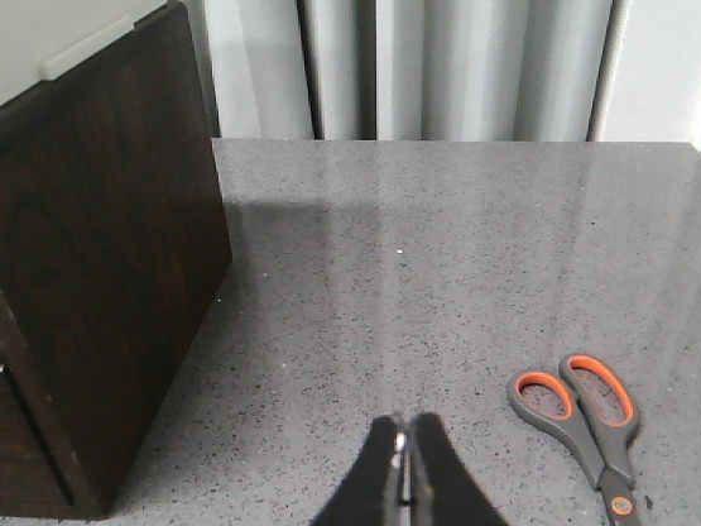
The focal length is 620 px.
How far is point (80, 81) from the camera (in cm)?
29.3
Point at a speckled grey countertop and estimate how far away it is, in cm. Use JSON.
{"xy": [442, 277], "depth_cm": 51.9}
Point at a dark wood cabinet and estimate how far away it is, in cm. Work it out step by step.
Pixel: (101, 253)
Edge pixels: (115, 42), (115, 498)
Apparent span = 498 − 42 = 456 px
Physical span ≈ 24.5 cm
Distance from the camera = focal length × physical span ÷ apparent span = 620 × 24.5 ÷ 456 = 33.3 cm
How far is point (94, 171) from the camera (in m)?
0.306
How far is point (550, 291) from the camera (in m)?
0.505
